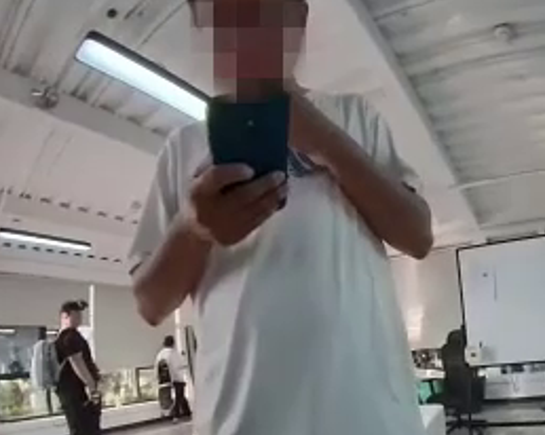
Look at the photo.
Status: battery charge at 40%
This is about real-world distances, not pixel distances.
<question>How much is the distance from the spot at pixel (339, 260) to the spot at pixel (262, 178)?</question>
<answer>It comes to 7 inches.</answer>
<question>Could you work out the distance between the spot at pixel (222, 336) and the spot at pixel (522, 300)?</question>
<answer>Looks like 80 inches.</answer>
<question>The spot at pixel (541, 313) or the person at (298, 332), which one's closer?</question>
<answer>The person at (298, 332) is closer to the camera.</answer>
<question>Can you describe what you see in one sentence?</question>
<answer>I see a person in a white T-shirt holding a dark phone in a bright room, with other people standing in the background on the left and a white board or screen and an office chair on the right.</answer>
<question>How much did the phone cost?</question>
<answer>I can't tell from the photo.</answer>
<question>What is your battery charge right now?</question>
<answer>My battery charge is at 40%.</answer>
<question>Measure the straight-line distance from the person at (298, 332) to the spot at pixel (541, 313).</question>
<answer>roughly 79 inches</answer>
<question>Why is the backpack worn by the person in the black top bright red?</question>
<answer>The backpack isn't bright red; it looks grey.</answer>
